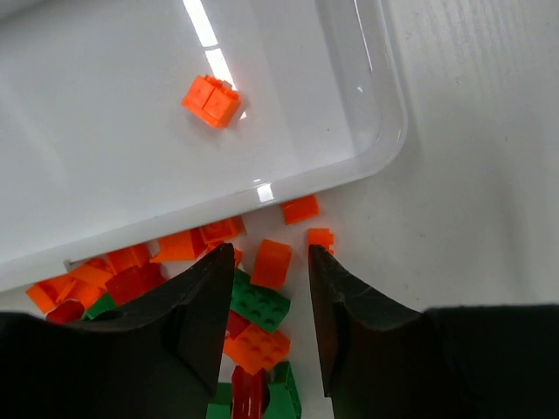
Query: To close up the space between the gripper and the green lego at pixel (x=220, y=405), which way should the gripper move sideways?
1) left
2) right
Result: 1
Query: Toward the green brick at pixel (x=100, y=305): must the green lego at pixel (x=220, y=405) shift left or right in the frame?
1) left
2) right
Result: 1
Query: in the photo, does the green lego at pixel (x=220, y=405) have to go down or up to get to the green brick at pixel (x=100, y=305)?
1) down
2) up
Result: 2
